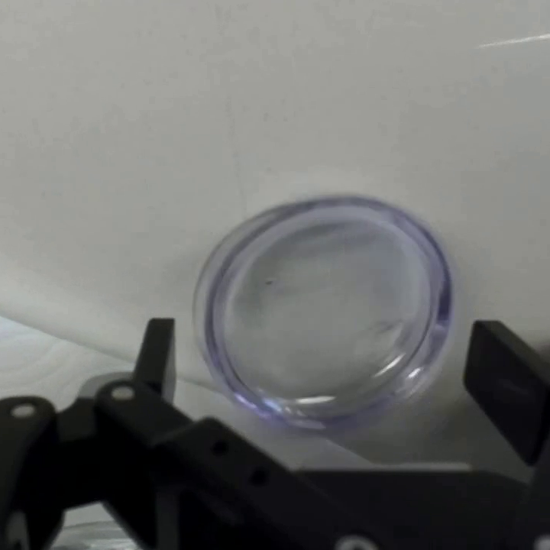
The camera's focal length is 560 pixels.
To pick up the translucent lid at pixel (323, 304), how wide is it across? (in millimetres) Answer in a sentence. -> It measures about 84 millimetres.
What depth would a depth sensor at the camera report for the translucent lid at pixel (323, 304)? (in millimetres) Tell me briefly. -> Looks like 183 millimetres.
